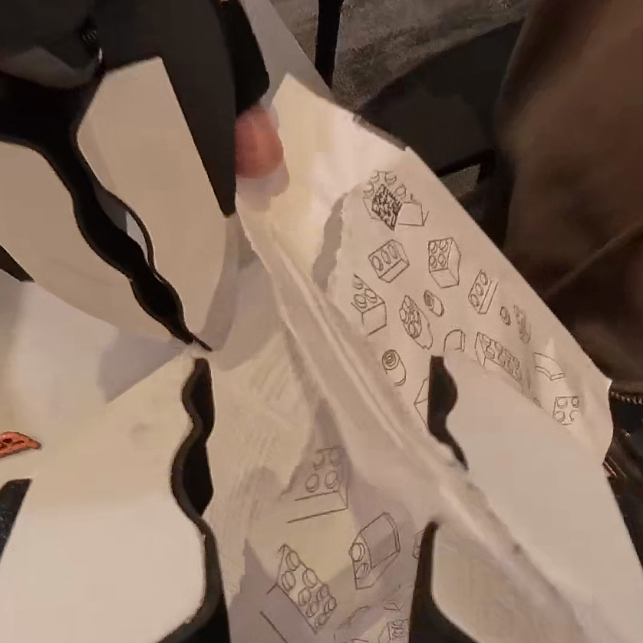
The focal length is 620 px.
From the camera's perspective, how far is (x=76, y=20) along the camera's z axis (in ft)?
0.429

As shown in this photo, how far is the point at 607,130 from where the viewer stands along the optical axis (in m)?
0.270

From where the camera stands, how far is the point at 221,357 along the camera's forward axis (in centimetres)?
20.0

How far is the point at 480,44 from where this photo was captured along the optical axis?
50.0cm

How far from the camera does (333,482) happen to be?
16.9cm

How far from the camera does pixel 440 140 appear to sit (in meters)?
0.463

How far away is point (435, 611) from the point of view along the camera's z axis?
0.067 meters

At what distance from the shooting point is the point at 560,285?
29.6cm

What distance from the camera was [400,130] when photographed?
46.5 centimetres
